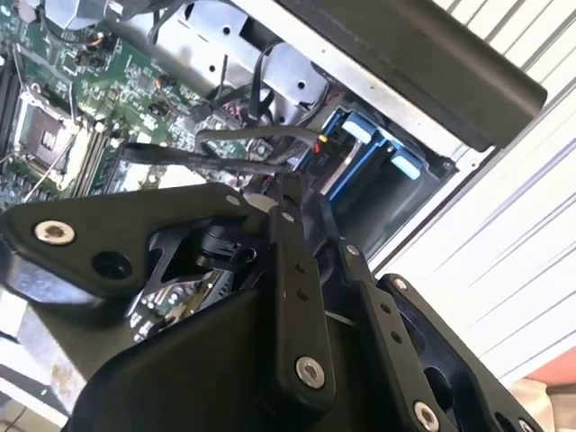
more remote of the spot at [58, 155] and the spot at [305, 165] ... the spot at [58, 155]
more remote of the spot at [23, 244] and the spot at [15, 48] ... the spot at [15, 48]
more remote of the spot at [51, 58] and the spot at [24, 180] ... the spot at [24, 180]
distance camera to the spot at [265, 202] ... 125 millimeters
